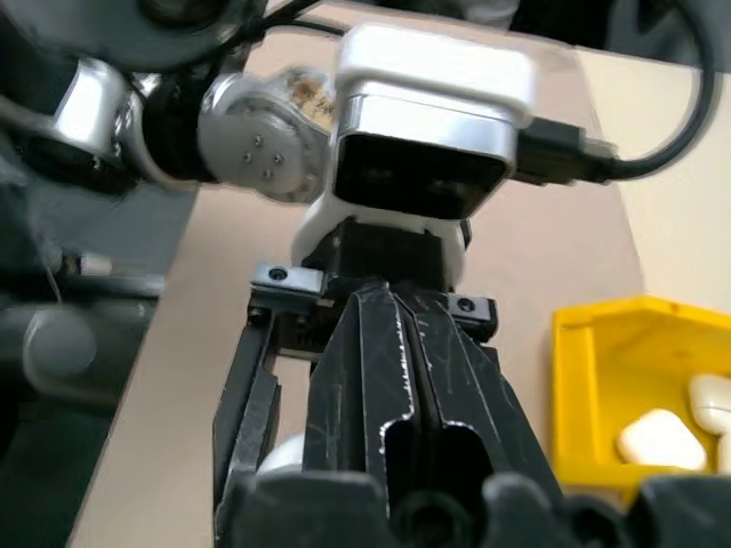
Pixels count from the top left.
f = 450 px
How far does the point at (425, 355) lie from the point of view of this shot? 70 mm.
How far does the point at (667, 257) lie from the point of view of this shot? 422 mm.
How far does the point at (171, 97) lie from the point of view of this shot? 240 mm.
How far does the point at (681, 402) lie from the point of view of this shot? 332 mm.
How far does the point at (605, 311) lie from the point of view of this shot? 296 mm.
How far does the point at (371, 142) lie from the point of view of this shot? 100 mm.
